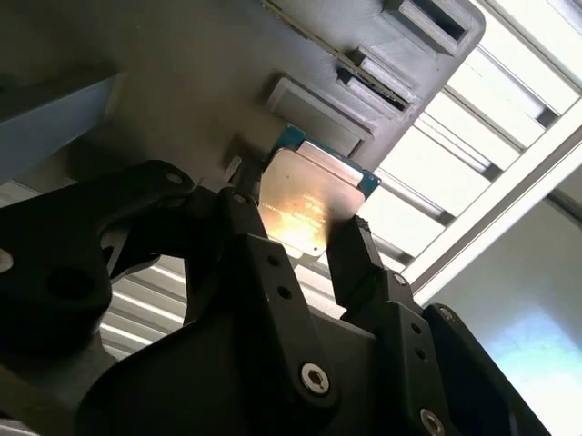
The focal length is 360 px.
* **farther from lens, the cpu @ (308, 194) or point (113, 141):** point (113, 141)
* **point (203, 373)/point (268, 101) farther from lens:** point (268, 101)
* **point (21, 245) camera range (cm):** 6.3
* **deeper object, point (187, 128) vs point (573, 196):** point (573, 196)
* **point (476, 406) depth (cm):** 8.9
